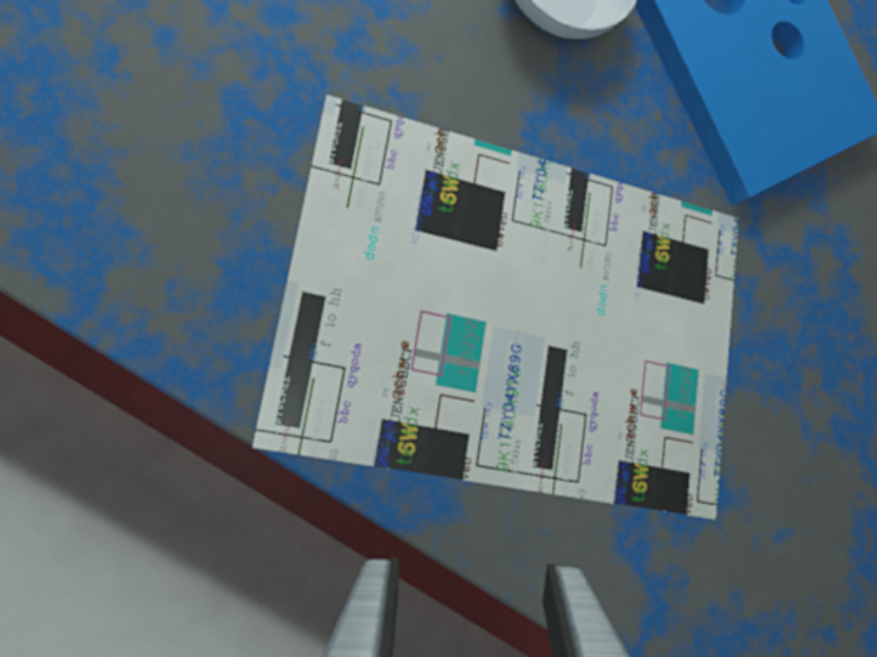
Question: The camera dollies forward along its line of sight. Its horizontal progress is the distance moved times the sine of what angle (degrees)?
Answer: 19

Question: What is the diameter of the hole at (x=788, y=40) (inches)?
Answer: 1.2

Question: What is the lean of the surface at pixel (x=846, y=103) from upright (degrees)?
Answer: 90

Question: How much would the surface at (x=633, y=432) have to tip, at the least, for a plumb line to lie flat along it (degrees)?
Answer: 90

